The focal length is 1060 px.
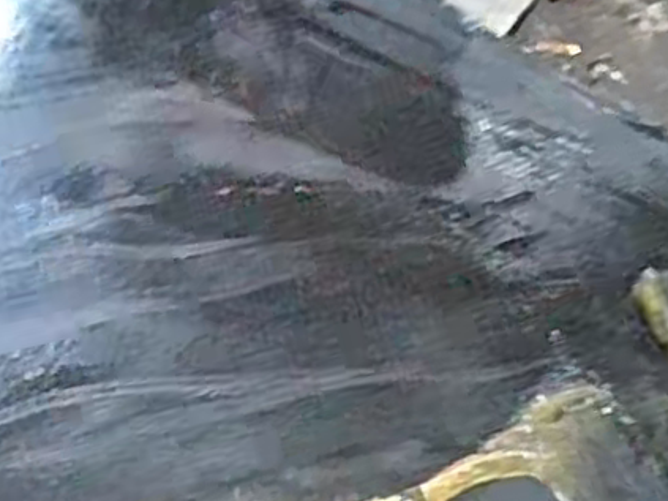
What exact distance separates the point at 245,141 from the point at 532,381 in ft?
0.824

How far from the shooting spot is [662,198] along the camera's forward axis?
27.32 inches

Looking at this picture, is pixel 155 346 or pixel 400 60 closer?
pixel 155 346

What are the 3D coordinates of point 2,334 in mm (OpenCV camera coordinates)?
(-195, 49, 623)

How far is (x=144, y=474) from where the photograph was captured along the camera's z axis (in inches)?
22.85

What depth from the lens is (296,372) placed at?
2.031 ft

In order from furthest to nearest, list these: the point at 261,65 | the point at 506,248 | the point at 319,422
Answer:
the point at 261,65, the point at 506,248, the point at 319,422

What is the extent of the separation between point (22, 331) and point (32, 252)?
58 millimetres

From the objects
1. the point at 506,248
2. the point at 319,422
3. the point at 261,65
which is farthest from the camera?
the point at 261,65

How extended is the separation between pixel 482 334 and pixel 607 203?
134mm

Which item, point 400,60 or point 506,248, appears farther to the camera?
point 400,60

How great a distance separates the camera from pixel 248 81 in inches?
29.03

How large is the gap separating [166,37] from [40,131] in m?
0.115

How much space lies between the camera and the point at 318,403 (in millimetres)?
610

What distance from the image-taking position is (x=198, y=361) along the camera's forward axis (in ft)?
2.033

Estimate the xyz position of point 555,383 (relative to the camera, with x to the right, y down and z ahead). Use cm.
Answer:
(13.0, 7.8, 62.4)

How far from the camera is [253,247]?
2.184 ft

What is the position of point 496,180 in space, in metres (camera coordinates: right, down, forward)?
(0.108, -0.046, 0.700)

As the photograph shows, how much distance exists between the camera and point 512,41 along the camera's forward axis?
0.762 meters

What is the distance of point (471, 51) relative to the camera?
0.751 m

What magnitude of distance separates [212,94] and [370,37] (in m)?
0.121

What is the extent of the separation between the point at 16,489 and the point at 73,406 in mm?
54

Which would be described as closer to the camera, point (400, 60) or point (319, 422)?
point (319, 422)
